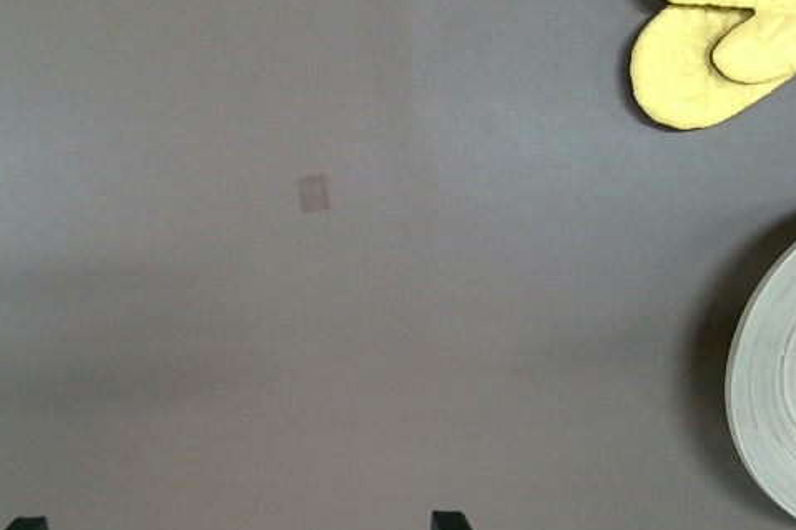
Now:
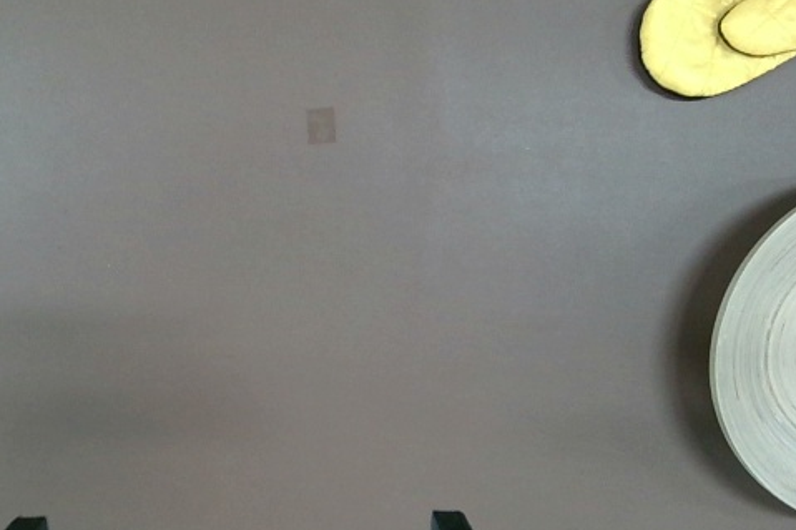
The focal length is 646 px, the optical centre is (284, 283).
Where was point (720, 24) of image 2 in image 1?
[711, 53]
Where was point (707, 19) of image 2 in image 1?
[697, 49]
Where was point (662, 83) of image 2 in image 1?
[656, 119]
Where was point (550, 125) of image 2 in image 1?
[546, 169]
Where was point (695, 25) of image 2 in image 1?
[686, 57]
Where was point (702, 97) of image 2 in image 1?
[698, 128]
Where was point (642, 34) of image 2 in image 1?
[632, 70]
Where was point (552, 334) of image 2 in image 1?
[564, 376]
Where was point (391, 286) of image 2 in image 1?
[399, 344]
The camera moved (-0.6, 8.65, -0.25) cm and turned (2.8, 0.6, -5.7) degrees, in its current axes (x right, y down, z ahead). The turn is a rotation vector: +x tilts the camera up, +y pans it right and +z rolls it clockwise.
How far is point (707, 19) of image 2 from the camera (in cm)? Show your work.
Match in image 1: (697, 49)
Lens distortion: small
Corrected for the turn = (697, 49) rotated by (-2.8, -0.6, 5.7) degrees = (701, 126)
Disparity in y = 126 - 19 = 107 px
Pixels from centre = 126 - 283 = -157 px
Depth = (focal length * move down - pixels from centre * move ahead) / disparity = (646 * 8.65 - (-157) * (-0.25)) / 107 = (5587.9 - 39.25) / 107 = 5548.65 / 107 = 51.9 cm
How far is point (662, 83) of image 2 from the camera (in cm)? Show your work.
Match in image 1: (656, 119)
Lens distortion: small
Corrected for the turn = (656, 119) rotated by (-2.8, -0.6, 5.7) degrees = (656, 190)
Disparity in y = 190 - 83 = 107 px
Pixels from centre = 190 - 283 = -93 px
Depth = (focal length * move down - pixels from centre * move ahead) / disparity = (646 * 8.65 - (-93) * (-0.25)) / 107 = (5587.9 - 23.25) / 107 = 5564.65 / 107 = 52.0 cm
